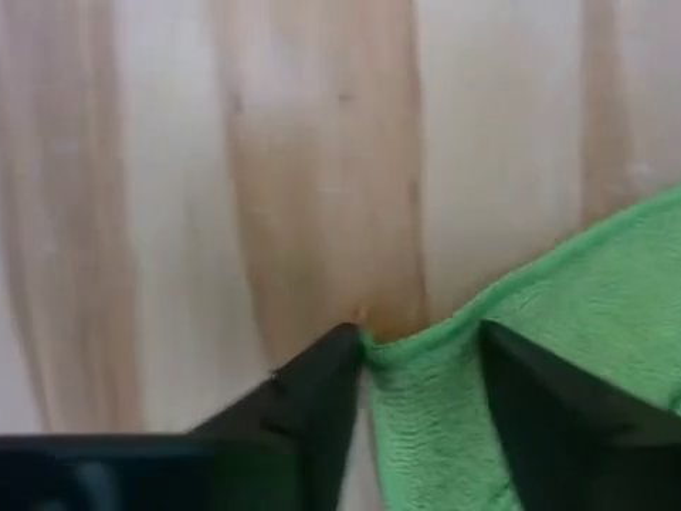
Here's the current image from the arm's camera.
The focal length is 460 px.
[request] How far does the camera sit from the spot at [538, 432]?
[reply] Looks like 2.8 inches.
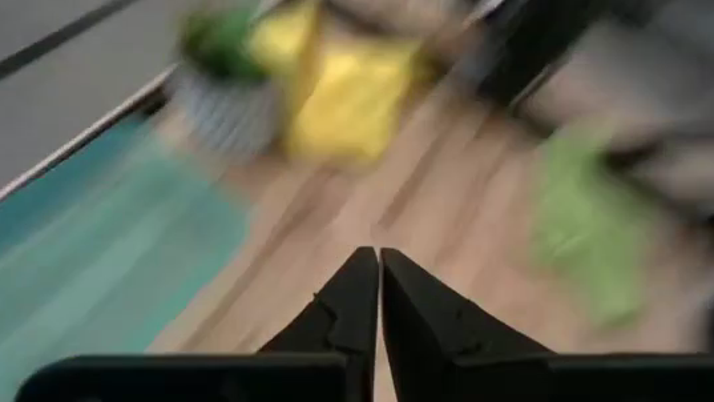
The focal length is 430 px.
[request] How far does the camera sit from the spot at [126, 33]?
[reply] Looks like 68.8 inches.
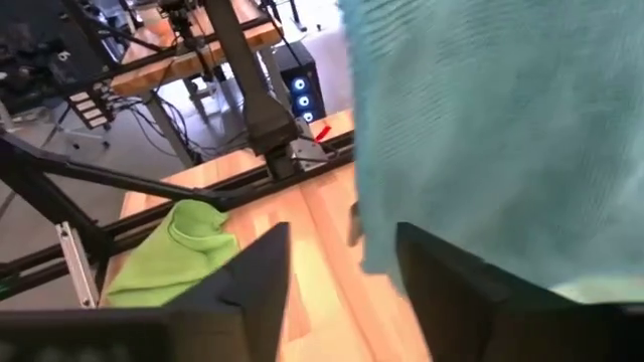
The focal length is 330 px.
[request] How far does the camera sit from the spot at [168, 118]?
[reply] Looks like 60.1 inches.
